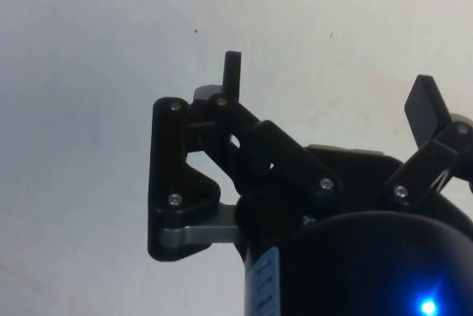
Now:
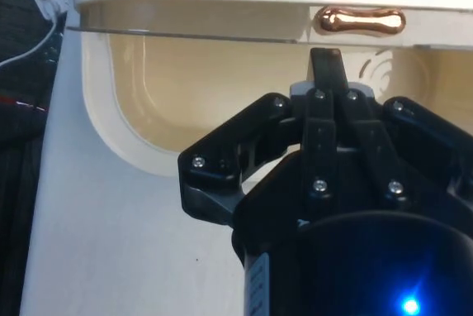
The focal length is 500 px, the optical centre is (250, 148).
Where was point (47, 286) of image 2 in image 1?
[6, 54]
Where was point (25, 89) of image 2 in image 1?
out of view
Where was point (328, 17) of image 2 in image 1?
out of view
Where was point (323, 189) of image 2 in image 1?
moved
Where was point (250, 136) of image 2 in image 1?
moved
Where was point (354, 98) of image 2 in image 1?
moved
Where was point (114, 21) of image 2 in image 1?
out of view
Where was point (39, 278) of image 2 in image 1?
out of view
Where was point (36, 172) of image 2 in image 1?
out of view
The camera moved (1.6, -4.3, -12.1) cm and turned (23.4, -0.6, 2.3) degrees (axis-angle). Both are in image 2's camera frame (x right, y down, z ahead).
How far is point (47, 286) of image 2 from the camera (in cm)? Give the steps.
In image 1: (6, 54)
Lens distortion: small
Corrected for the turn = (6, 54) rotated by (-23.4, 0.6, -2.3) degrees = (10, 271)
Parallax in x = 10 − 47 = -37 px
Pixels from centre = 10 − 250 = -240 px
Depth = (focal length × move right − pixels from centre × move ahead) ÷ parallax = (500 × 1.6 − (-240) × (-12.1)) ÷ (-37) = (800 − 2904) ÷ (-37) = -2104 ÷ (-37) = 56.9 cm
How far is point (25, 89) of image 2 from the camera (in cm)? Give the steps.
In image 1: out of view, so can't triangulate
Depth by eye ≈ 133.2 cm
